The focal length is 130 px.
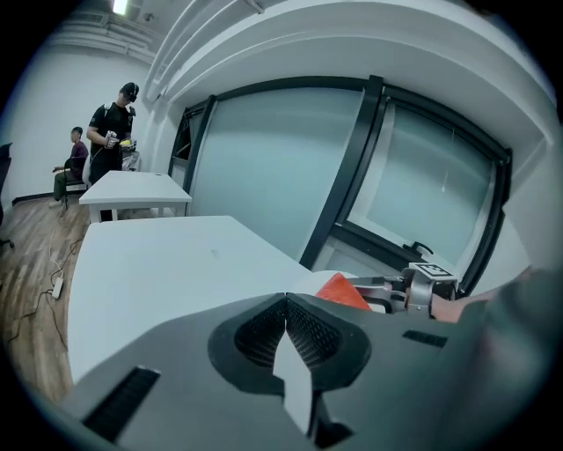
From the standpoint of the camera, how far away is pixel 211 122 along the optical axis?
125.0cm

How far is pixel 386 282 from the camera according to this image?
0.161m

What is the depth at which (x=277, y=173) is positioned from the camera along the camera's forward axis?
85.7 centimetres

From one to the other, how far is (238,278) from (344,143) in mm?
805

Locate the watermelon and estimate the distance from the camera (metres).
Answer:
(342, 292), 0.153 metres

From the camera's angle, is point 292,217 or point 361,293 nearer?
point 361,293

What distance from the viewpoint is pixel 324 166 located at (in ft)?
2.293

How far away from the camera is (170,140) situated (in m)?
1.638

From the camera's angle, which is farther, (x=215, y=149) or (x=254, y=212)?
(x=215, y=149)

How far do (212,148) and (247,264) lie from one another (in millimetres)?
1466

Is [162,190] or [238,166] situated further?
[238,166]

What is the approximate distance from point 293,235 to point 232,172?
0.781m

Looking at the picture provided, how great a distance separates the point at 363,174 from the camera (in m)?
0.561

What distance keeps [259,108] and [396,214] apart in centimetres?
123.7

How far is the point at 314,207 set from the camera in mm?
752

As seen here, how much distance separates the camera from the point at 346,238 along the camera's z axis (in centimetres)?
62.1

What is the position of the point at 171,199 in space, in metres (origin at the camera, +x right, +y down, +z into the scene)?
(-0.614, -0.145, 0.595)

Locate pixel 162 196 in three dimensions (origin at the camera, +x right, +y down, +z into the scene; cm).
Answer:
(-64.6, -15.5, 55.8)
